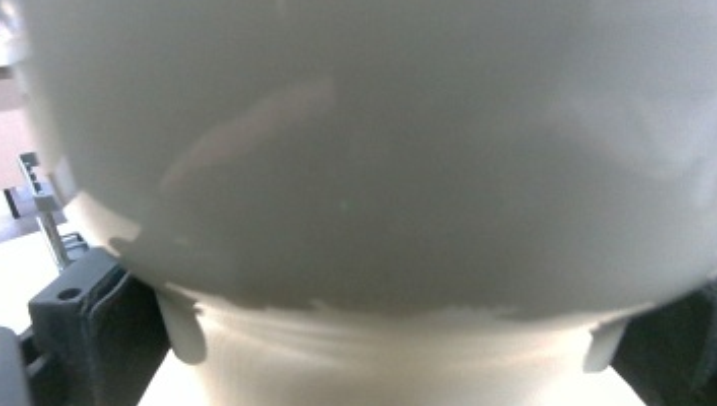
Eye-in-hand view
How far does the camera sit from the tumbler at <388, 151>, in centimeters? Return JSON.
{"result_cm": 4.3}
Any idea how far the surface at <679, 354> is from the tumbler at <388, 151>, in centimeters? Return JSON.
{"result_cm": 6.5}
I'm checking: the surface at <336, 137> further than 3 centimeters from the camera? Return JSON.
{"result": true}
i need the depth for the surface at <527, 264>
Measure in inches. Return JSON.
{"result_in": 1.9}
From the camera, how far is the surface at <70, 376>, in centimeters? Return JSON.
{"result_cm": 6.6}
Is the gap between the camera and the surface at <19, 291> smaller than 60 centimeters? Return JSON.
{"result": true}
